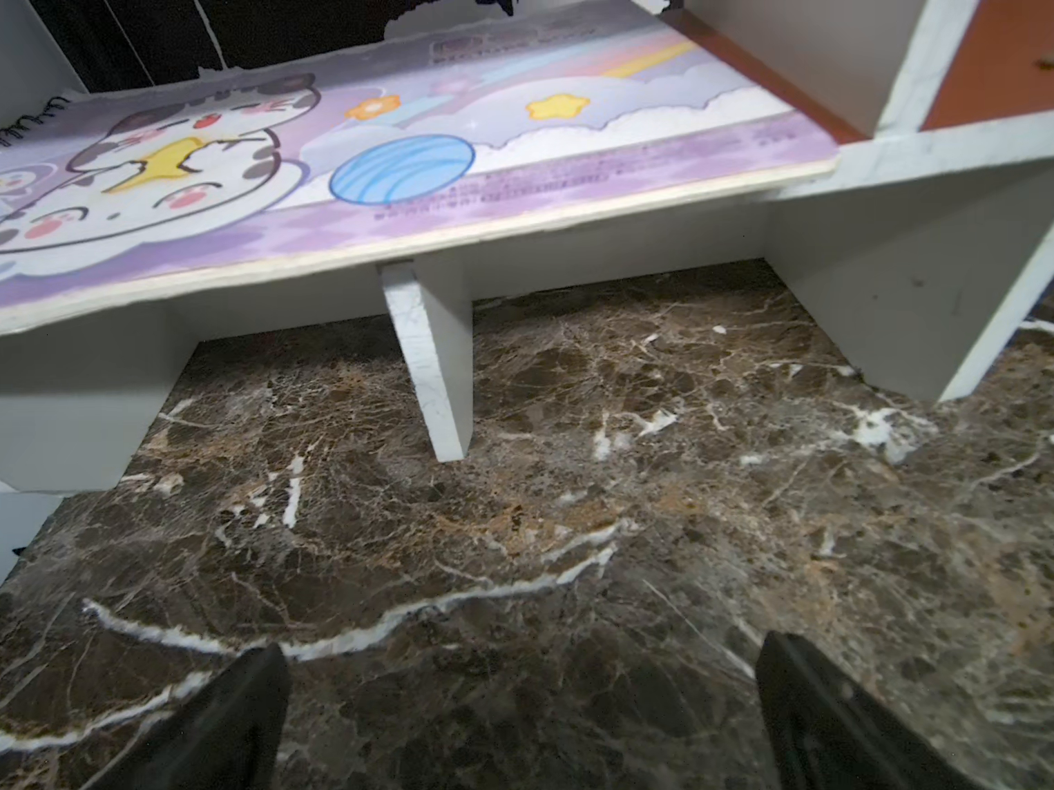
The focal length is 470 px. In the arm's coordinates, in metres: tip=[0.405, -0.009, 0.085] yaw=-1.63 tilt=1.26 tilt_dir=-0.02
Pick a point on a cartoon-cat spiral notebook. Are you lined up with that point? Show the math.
Cartoon-cat spiral notebook: pixel (398, 148)
Going straight down, the gripper lands at: (539, 745)
Offset right in the picture ≈ -0.023 m
Offset up in the picture ≈ 0.112 m
Picture right, in the arm's axes = (cos(yaw), sin(yaw)) = (cos(-1.63), sin(-1.63)) = (-0.059, -0.998)
Picture up, in the arm's axes = (-sin(yaw), cos(yaw)) = (0.998, -0.059)
Move = offset right × picture right + offset up × picture up = -0.023 × (-0.059, -0.998) + 0.112 × (0.998, -0.059) = (0.113, 0.016) m
Target = tip + move = (0.405, -0.009) + (0.113, 0.016) = (0.518, 0.007) m
Length of the move = √(0.113² + 0.016²) = 0.114 m
Lined up (within 0.02 m)? 0.114 ≥ 0.02, so no
